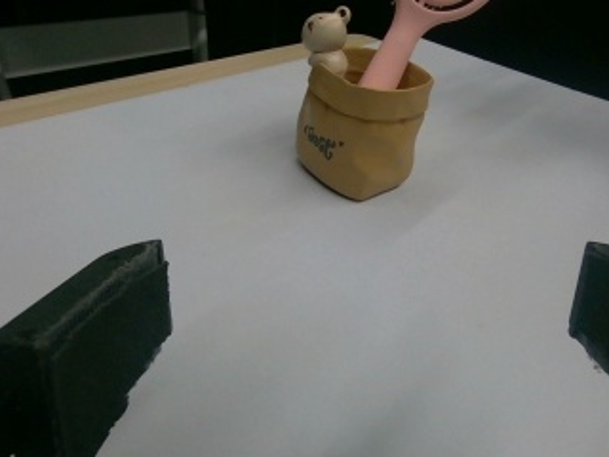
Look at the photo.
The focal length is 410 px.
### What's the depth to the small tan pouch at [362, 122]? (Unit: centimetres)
24.0 cm

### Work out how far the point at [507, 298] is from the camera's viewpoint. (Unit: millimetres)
221 mm

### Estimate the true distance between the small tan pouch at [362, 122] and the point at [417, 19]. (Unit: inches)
3.1 in

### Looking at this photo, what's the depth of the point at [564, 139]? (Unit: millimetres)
387 mm

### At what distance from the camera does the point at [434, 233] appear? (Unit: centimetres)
25.9 cm

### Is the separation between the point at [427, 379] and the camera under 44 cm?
yes

